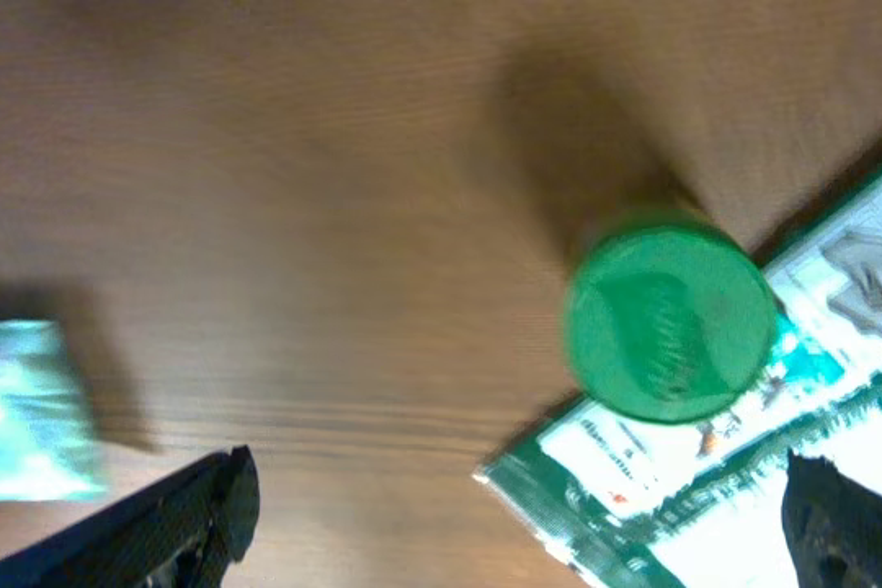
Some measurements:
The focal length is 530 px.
(1) If I push the pale green crinkled plastic pouch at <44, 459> from its left side, will it move away from the centre or toward the centre of the photo?
A. toward the centre
B. away from the centre
Solution: A
(2) Reading the scene right to left like a line of text, which comes first, the green packet at <644, 498> or the pale green crinkled plastic pouch?
A. the green packet
B. the pale green crinkled plastic pouch
Solution: A
(3) Which vertical line of a 3x3 composition grid lies farther from the green packet at <644, 498>: right or left?
A. left
B. right
Solution: A
